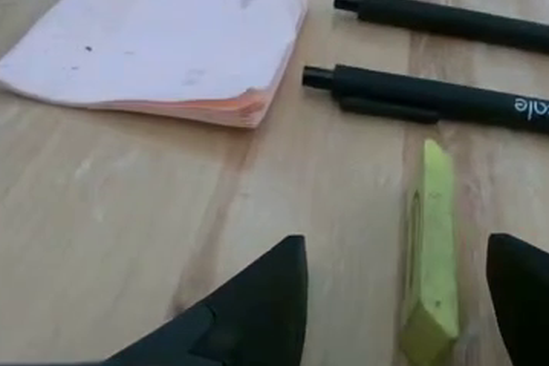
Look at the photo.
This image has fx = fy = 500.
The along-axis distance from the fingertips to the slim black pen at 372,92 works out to 5.1 cm.
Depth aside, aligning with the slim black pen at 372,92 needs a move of 0.3 cm left and 2.5 cm up.
